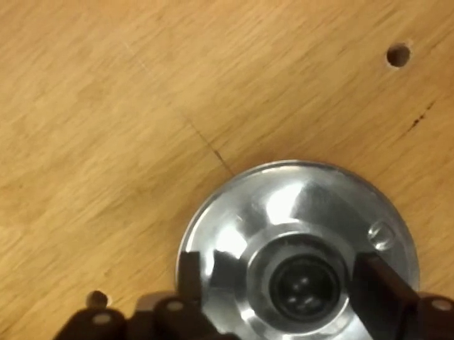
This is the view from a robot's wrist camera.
A scan reads the image's pixels row by row starting from the bottom. Which does it reach first, the lid or the black knob?
A: the black knob
B: the lid
-> A
Plotting raw top-origin pixel (x, y) centers on a standard y-up chart, which point sits nearer the chart's top, the black knob or the lid?
A: the black knob
B: the lid
-> A
